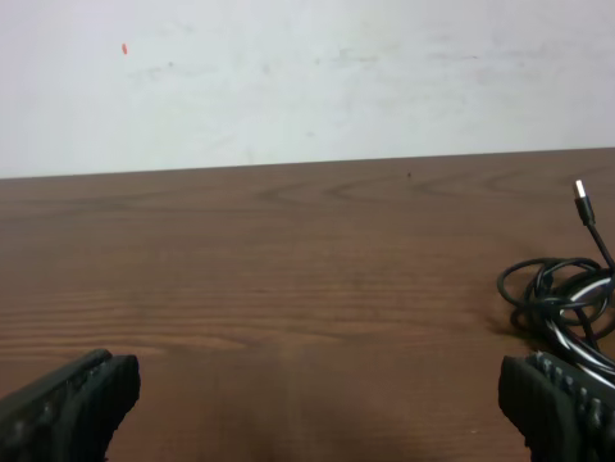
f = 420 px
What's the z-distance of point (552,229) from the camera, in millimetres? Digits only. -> 433
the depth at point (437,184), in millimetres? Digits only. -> 535
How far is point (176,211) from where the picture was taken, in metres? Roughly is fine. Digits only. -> 0.51
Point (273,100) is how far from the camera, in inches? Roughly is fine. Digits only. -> 22
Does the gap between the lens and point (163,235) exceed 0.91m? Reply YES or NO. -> NO
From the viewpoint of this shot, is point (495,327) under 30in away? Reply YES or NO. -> YES
